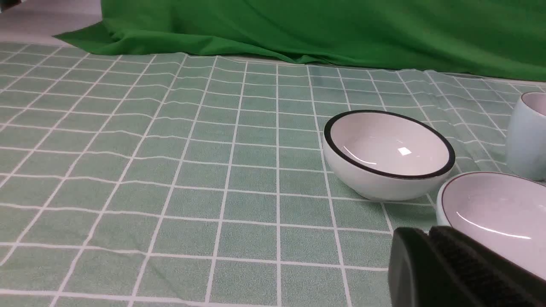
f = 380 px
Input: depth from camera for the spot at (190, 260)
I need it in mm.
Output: 280 millimetres
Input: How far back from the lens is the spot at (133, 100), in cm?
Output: 46.9 centimetres
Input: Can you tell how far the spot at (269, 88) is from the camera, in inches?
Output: 21.0 inches
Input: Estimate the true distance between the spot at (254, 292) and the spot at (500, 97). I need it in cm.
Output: 50.3 centimetres
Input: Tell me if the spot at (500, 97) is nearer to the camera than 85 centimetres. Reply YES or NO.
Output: YES
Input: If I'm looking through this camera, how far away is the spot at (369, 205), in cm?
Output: 34.8 centimetres
